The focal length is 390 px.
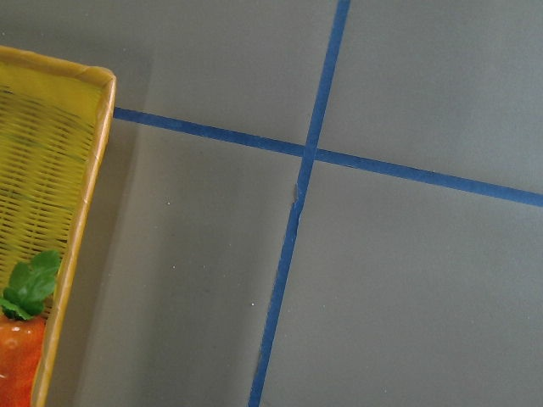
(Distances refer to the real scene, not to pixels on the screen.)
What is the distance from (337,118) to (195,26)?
0.147m

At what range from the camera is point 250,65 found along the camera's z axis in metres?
0.340

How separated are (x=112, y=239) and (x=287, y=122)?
18.9cm

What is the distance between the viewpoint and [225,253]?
34.9 cm

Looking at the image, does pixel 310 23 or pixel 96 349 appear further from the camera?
pixel 96 349

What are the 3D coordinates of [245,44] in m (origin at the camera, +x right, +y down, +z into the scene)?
(-0.023, -0.137, 0.340)

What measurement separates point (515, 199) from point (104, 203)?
1.165 feet

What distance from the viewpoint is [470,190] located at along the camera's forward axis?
330 millimetres

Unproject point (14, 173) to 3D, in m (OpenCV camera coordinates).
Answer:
(-0.232, -0.026, 0.352)

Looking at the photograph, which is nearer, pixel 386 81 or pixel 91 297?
pixel 386 81

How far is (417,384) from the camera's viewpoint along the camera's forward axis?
340mm

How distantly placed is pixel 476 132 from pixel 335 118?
0.117m

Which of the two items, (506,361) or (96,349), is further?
(96,349)

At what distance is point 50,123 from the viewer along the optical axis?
34.8 cm

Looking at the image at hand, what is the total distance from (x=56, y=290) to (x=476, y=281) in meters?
0.338

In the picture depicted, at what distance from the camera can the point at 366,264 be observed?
1.113 feet

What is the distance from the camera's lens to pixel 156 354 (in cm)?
35.7

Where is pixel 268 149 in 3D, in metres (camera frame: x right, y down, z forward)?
(-0.004, -0.046, 0.342)

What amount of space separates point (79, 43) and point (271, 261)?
260mm

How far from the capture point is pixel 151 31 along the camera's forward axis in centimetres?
34.6

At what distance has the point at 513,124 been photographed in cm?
32.4
